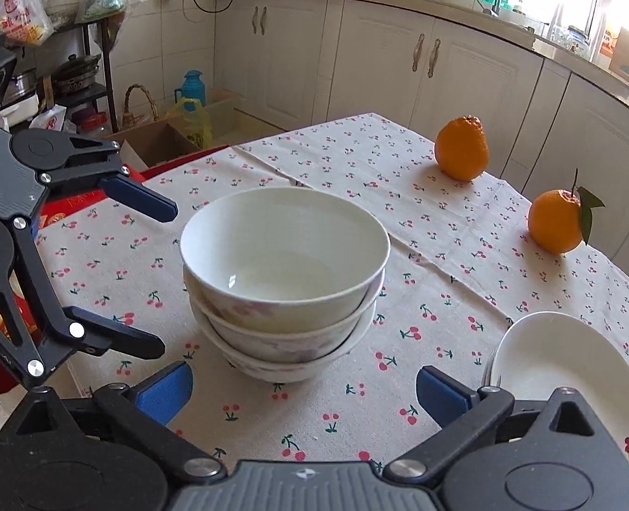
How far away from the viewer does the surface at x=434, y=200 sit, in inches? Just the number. 16.2
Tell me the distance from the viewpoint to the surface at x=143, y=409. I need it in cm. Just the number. 8.9
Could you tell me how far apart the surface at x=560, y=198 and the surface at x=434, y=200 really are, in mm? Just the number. 166
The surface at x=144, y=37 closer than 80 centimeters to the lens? No.
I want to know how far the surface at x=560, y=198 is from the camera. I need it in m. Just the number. 0.344
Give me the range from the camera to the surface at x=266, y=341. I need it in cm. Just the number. 15.6
